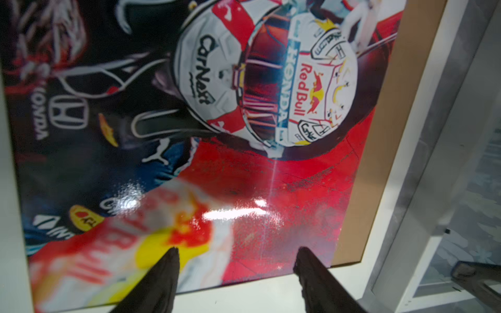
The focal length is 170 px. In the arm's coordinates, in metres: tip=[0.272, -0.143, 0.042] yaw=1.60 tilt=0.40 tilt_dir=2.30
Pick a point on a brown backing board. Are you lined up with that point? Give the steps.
Brown backing board: pixel (423, 12)
Going straight down, the gripper lands at: (226, 228)
Error right in the picture ≈ 0.147 m
Error up in the picture ≈ 0.141 m
Picture right, in the arm's axes = (cos(yaw), sin(yaw)) = (cos(1.60), sin(1.60)) = (-0.029, 1.000)
Picture up, in the arm's axes = (-sin(yaw), cos(yaw)) = (-1.000, -0.029)
Move = error right × picture right + error up × picture up = 0.147 × (-0.029, 1.000) + 0.141 × (-1.000, -0.029) = (-0.145, 0.143) m
Goal = tip + move = (0.272, -0.143) + (-0.145, 0.143) = (0.127, 0.000) m
Length of the move = √((-0.145)² + 0.143²) = 0.204 m
Lined up (within 0.02 m)? 0.204 ≥ 0.02, so no
